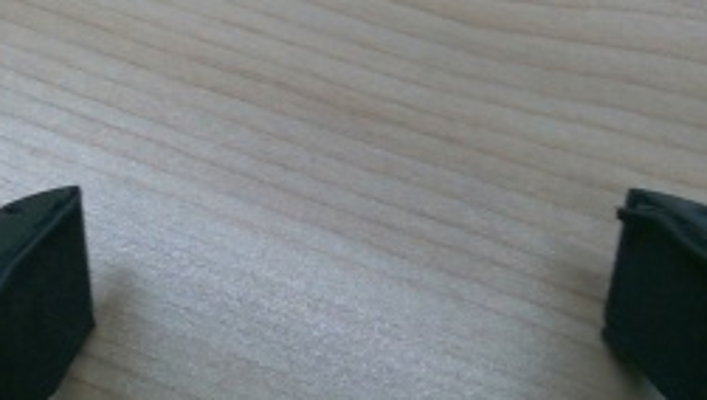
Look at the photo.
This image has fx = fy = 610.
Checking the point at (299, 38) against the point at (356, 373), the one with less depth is the point at (356, 373).
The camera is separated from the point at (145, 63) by 4.7 inches.
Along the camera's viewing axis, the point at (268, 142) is 4.5 inches out.
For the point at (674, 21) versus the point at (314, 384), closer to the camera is the point at (314, 384).
